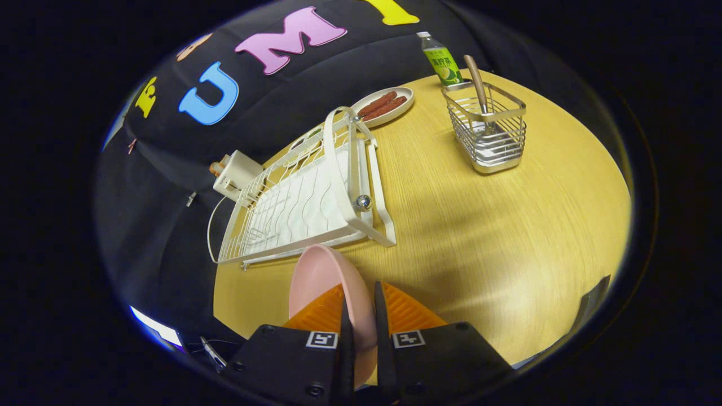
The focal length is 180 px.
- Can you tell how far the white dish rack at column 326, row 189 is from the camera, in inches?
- 13.8 inches
